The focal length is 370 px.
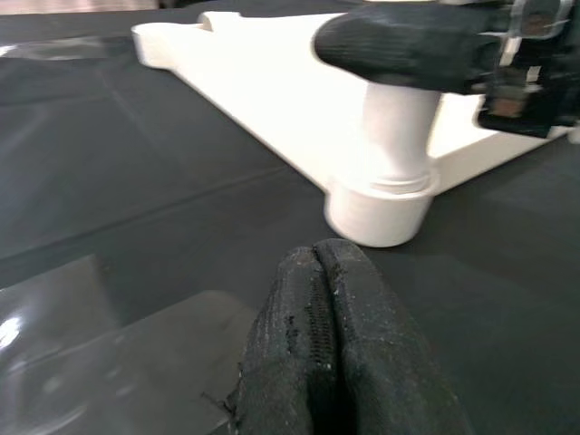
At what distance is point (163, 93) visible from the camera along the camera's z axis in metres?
0.34

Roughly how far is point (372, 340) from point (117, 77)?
399mm

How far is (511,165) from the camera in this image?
11.03 inches

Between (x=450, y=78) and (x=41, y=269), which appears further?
(x=41, y=269)

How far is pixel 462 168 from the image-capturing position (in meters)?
0.23

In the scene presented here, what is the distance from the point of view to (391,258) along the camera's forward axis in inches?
7.60

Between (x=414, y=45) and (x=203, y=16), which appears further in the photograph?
(x=203, y=16)

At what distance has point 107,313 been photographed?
158 millimetres

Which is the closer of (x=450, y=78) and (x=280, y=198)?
(x=450, y=78)

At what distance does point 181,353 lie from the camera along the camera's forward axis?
14.5 centimetres

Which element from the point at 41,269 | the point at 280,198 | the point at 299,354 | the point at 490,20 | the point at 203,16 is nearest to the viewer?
the point at 299,354

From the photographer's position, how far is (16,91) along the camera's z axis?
13.12 inches

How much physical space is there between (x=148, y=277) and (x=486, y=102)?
0.16m

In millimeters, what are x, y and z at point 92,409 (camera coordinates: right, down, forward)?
(-70, 67, 127)

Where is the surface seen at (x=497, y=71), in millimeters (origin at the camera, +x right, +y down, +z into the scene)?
(69, -50, 125)

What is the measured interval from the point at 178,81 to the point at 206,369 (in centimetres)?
31.0

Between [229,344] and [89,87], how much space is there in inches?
12.35

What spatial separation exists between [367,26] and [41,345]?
17.5 centimetres

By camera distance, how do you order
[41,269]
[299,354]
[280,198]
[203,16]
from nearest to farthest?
[299,354] → [41,269] → [280,198] → [203,16]

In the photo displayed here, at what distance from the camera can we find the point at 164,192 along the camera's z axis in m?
0.23

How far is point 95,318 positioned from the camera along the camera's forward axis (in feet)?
0.51

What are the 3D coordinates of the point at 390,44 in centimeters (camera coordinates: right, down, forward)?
(3.4, -6.1, 13.0)

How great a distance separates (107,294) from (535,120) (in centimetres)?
18.8
